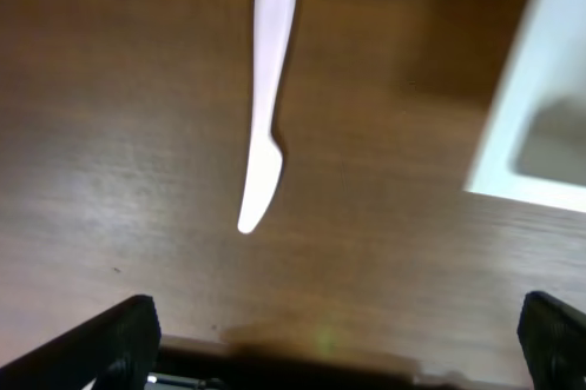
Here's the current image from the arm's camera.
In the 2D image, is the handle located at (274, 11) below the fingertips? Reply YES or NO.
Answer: NO.
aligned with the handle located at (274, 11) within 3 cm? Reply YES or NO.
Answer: NO.
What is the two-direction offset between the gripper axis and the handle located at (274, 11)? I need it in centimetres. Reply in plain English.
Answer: Move the gripper 3.8 cm left and 6.2 cm up.
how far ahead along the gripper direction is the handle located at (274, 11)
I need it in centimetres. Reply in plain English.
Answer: The handle located at (274, 11) is 16.4 cm ahead.
